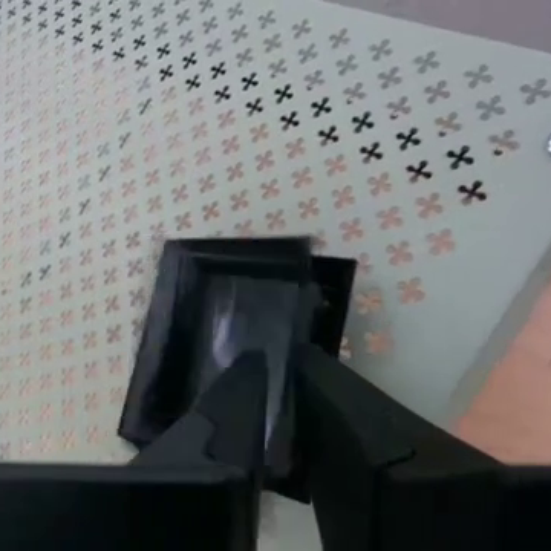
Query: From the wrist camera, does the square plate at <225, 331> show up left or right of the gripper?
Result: left
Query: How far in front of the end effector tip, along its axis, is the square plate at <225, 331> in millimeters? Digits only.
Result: 15
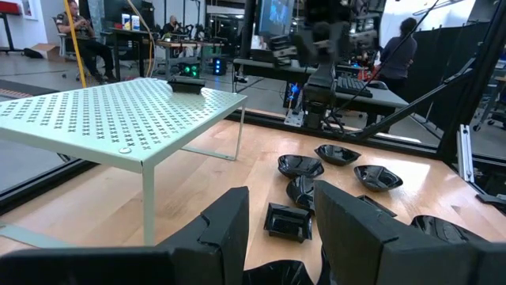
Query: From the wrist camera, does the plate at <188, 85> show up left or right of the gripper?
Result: left
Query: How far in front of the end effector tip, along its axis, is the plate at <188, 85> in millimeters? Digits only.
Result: 344
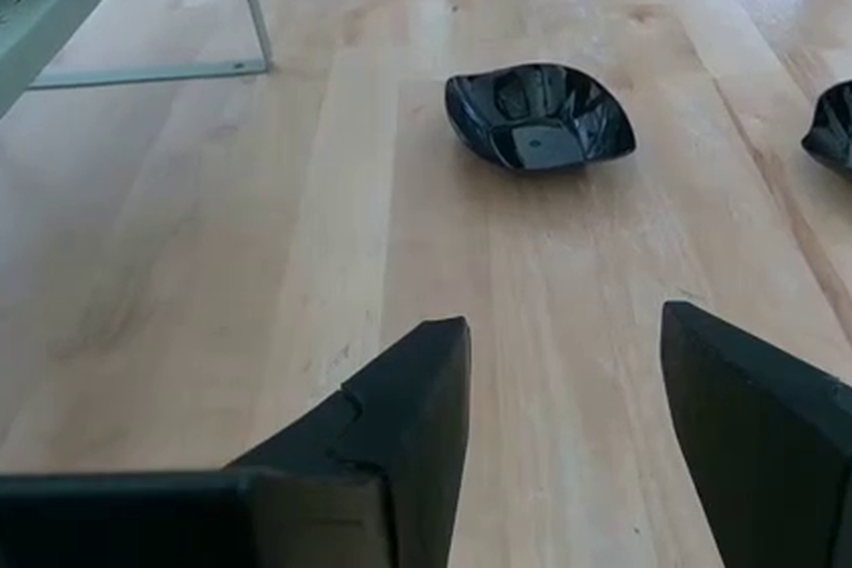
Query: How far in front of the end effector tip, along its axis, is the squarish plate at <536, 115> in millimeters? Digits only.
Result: 244
